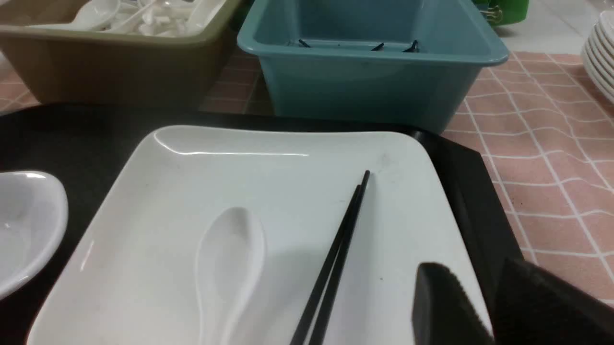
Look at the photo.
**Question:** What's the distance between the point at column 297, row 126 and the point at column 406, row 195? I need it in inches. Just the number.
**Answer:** 5.0

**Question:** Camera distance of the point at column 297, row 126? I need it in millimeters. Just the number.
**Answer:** 413

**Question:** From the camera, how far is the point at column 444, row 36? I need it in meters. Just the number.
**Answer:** 0.510

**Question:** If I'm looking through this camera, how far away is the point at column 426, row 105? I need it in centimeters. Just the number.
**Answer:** 40.1

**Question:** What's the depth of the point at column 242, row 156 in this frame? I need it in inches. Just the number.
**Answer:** 15.0

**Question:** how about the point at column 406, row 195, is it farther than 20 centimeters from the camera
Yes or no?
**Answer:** yes

